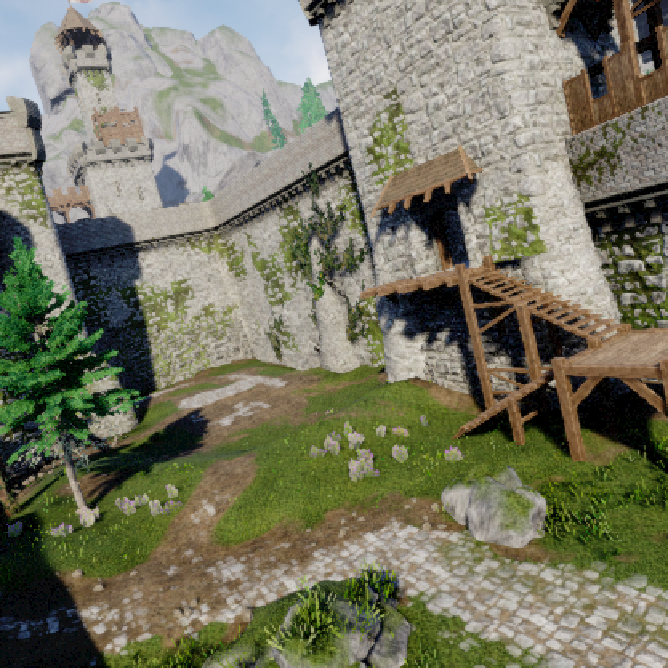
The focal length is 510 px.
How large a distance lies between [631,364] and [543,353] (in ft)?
19.4

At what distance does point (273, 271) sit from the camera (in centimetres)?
4262

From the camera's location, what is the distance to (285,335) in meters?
43.8

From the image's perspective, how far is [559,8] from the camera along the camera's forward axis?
19.9m

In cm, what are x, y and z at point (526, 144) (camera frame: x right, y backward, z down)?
(697, -1923, -693)

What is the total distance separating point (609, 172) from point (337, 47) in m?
14.3

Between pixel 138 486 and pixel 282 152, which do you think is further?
pixel 282 152

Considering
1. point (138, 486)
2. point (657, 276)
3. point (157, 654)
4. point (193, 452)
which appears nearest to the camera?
point (157, 654)

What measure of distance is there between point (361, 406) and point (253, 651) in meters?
14.2

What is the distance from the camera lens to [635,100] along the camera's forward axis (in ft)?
59.4

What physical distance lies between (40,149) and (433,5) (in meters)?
26.8

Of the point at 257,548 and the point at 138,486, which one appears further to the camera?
the point at 138,486

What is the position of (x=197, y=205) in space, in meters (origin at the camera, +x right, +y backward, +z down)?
(-12.99, -47.44, -12.11)

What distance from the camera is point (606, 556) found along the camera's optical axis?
11.8 metres

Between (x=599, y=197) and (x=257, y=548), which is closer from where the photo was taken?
(x=257, y=548)

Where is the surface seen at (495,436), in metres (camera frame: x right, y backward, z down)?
(6.07, -20.05, 3.89)

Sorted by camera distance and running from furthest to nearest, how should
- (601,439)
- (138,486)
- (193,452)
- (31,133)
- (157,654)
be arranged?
1. (31,133)
2. (193,452)
3. (138,486)
4. (601,439)
5. (157,654)

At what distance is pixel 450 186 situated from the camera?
72.6 ft

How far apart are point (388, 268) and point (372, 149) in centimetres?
593

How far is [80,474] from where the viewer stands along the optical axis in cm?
2463

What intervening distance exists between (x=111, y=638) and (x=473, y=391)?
17244 millimetres

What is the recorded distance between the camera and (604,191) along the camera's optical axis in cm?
1944

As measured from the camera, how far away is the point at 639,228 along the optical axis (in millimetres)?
19162
